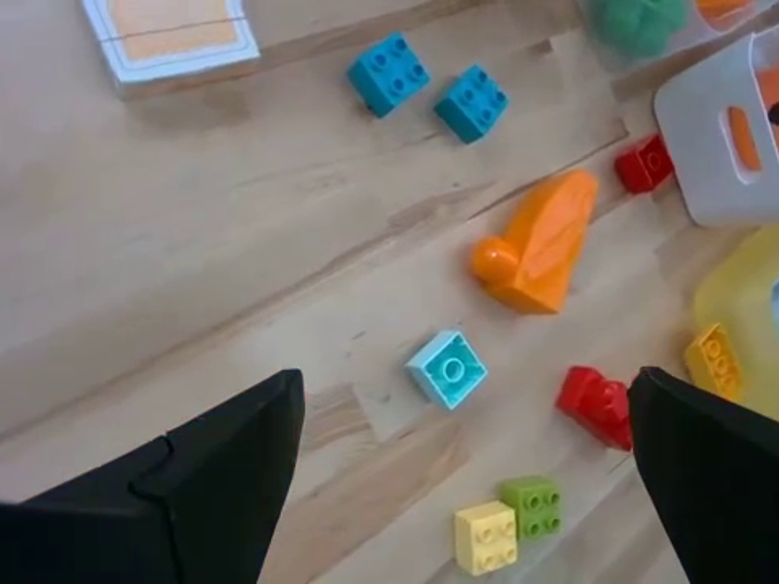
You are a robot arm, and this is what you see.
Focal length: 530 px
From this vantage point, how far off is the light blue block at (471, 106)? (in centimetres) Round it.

About 31 cm.

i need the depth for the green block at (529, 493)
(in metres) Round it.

Close to 0.32 m.

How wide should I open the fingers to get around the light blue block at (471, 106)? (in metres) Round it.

The light blue block at (471, 106): about 0.04 m.

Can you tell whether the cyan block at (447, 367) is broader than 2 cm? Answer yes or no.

yes

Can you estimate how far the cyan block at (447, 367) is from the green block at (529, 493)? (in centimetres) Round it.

That's roughly 10 cm.

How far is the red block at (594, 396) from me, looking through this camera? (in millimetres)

Around 338 mm.

